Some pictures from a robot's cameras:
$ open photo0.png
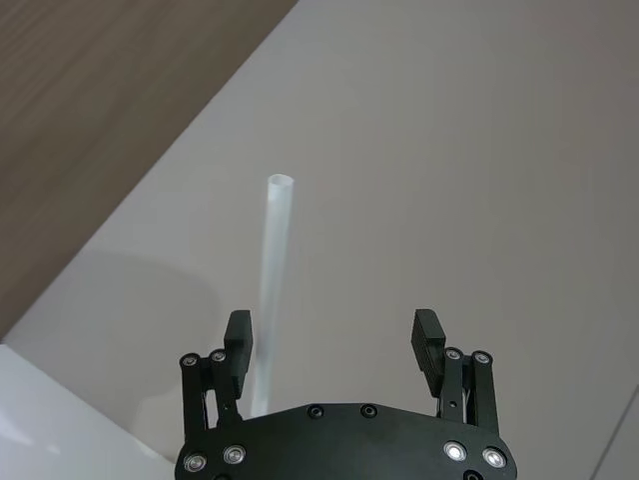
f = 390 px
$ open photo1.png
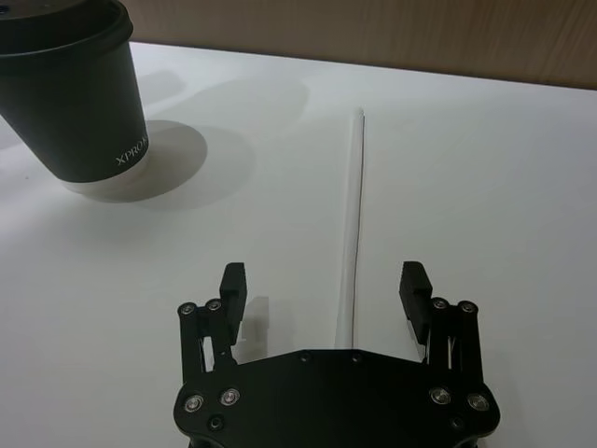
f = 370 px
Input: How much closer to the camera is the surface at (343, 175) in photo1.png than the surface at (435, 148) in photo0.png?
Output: 45.0cm.
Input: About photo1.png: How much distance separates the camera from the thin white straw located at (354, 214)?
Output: 23.2cm.
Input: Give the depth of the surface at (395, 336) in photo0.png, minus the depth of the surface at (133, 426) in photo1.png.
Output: 53.9cm.
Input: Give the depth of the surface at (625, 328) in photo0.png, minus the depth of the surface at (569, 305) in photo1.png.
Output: 51.9cm.
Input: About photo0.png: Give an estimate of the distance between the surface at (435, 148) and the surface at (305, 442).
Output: 67.5cm.
